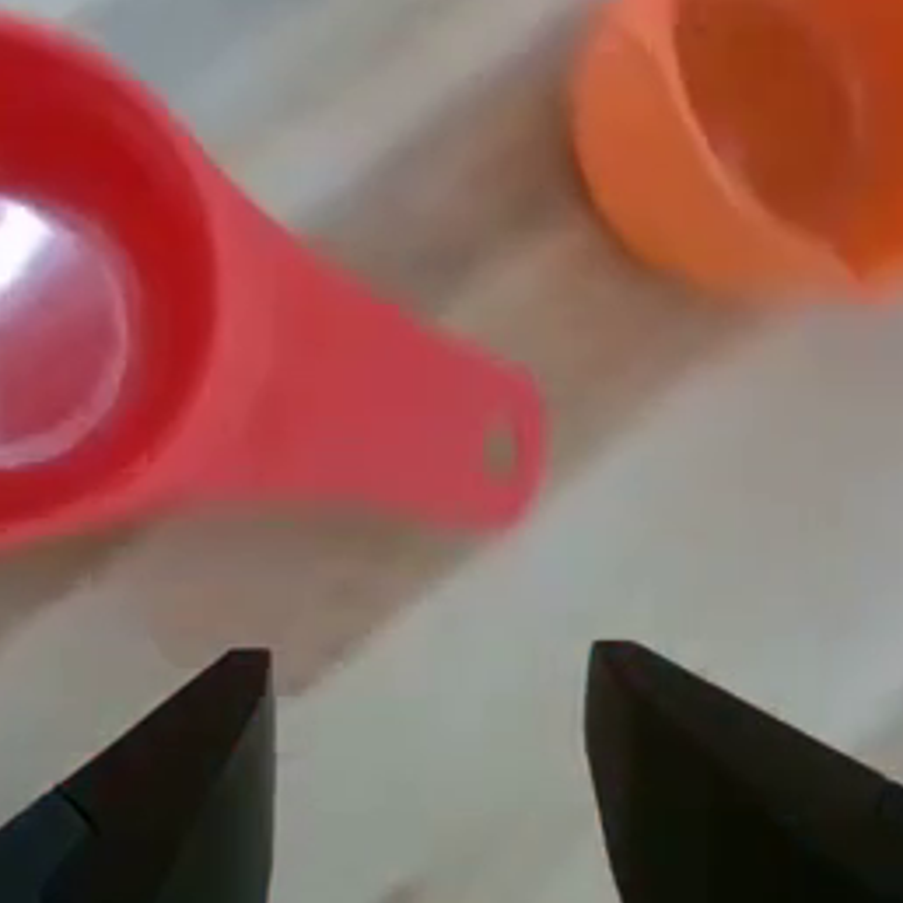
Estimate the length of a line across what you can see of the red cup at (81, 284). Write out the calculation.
Physical size ~ 7.3 cm
Endpoints: (64, 39), (98, 528)
Size in the image = sqrt((98 - 64)**2 + (528 - 39)**2) = 490 px
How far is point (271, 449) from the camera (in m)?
0.174
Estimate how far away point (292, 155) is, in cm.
21.6
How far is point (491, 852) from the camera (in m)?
0.228
